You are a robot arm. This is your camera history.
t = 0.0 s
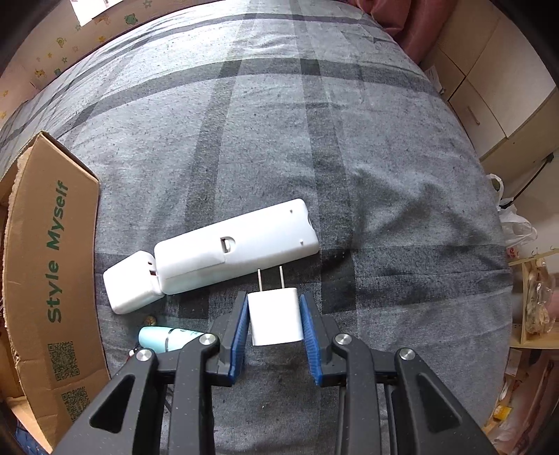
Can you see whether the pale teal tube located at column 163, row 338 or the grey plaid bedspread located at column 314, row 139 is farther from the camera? the grey plaid bedspread
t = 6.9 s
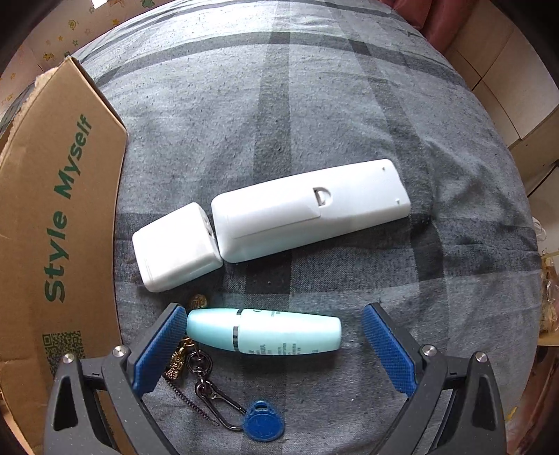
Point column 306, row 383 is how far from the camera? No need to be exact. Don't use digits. eleven centimetres
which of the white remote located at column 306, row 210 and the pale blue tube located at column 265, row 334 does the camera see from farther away the white remote
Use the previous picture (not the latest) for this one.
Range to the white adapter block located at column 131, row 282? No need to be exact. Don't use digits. fifteen centimetres
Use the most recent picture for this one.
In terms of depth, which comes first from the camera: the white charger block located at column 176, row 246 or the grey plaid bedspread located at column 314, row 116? the white charger block
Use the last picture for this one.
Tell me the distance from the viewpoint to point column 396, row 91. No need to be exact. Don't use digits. seventeen centimetres
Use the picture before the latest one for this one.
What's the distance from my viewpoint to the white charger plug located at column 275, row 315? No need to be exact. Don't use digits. eleven centimetres
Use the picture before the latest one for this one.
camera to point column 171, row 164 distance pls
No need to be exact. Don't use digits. nineteen centimetres
